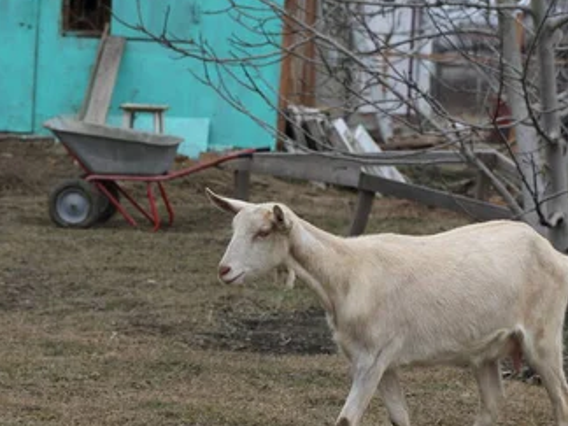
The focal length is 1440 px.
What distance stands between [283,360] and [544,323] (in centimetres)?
259

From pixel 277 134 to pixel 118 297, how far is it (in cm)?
286

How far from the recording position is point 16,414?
22.2 ft

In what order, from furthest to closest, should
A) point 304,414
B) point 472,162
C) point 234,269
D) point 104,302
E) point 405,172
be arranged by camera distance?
1. point 405,172
2. point 104,302
3. point 472,162
4. point 304,414
5. point 234,269

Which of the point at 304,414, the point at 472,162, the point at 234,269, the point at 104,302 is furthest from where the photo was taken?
the point at 104,302

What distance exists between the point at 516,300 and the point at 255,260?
3.89 ft

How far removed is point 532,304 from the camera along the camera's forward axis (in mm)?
6208

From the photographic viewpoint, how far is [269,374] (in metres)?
8.13

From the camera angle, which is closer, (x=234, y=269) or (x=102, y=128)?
(x=234, y=269)

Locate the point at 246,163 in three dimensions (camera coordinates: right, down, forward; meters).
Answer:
(-0.35, -0.46, 13.55)

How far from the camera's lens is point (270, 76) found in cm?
1803

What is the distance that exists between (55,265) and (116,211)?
3.10m

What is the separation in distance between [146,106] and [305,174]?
3591 mm

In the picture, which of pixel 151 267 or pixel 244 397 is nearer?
pixel 244 397

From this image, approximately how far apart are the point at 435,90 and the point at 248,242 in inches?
1065

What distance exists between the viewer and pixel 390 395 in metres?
5.98

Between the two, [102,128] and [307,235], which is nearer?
[307,235]

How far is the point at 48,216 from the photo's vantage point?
1462 centimetres

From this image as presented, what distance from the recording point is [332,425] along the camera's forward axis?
7.06 metres

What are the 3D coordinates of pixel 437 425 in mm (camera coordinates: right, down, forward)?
(770, 1065, 7222)

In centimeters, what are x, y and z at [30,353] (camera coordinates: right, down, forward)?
(-146, 81, 826)

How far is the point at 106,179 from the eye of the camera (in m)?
13.8

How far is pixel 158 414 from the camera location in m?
6.98
